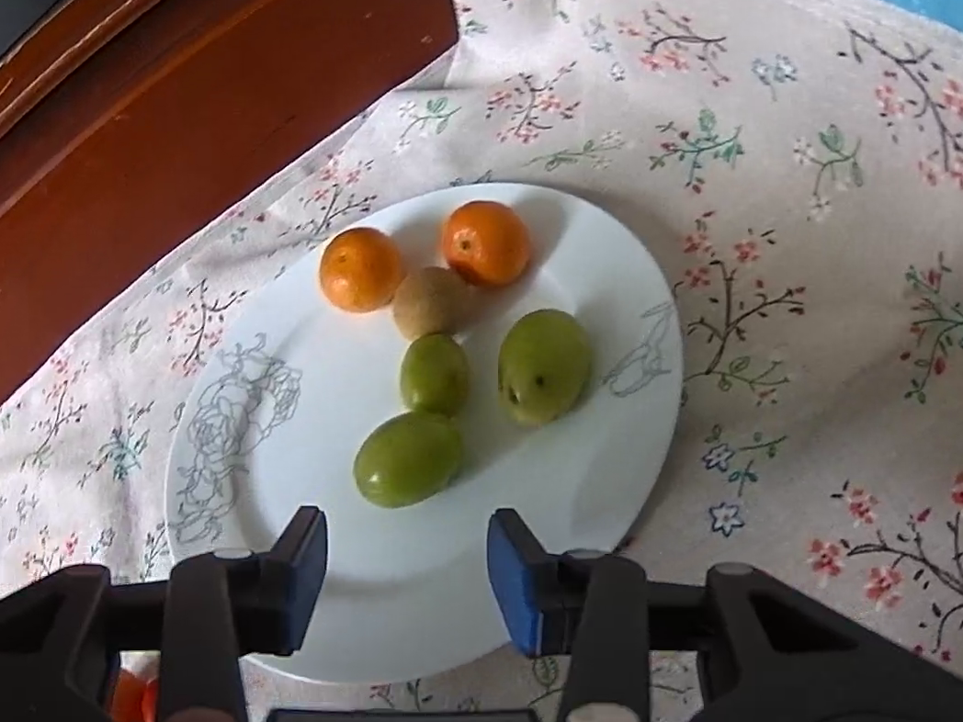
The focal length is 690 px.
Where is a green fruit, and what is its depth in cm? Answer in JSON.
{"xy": [407, 460], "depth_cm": 20.5}
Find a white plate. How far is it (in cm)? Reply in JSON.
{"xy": [300, 377], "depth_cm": 28.3}
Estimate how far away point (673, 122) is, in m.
0.259
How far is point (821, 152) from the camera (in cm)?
19.1
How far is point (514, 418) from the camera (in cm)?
20.9
